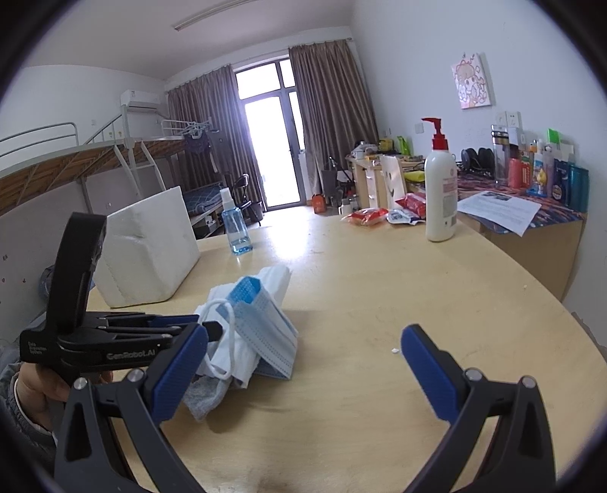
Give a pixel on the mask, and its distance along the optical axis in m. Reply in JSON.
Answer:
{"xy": [266, 326], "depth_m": 0.153}

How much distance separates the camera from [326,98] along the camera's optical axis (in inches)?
114.31

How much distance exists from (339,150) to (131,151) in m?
2.811

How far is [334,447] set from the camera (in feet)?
0.370

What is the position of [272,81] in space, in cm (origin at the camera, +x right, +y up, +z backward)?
(-50.6, 288.5, -296.8)

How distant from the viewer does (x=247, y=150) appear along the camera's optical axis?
3.372 m

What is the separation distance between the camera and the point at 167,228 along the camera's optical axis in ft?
1.129

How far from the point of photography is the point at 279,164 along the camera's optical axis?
3.613 metres

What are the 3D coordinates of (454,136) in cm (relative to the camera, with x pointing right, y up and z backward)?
(96.2, 78.2, -110.6)

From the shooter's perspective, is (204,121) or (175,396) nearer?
(175,396)

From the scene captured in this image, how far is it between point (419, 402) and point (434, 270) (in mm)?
188

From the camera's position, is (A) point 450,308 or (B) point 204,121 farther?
(B) point 204,121

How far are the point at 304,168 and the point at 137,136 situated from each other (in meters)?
2.759

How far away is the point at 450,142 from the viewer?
1.178 m

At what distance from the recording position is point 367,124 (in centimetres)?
300.2

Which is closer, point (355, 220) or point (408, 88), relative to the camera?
point (355, 220)

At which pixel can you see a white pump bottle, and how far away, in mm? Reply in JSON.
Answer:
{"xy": [440, 193], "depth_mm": 296}

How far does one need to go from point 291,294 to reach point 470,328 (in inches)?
8.21

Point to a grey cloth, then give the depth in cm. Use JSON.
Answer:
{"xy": [203, 396], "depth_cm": 12.9}

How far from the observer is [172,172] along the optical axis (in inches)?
132.99
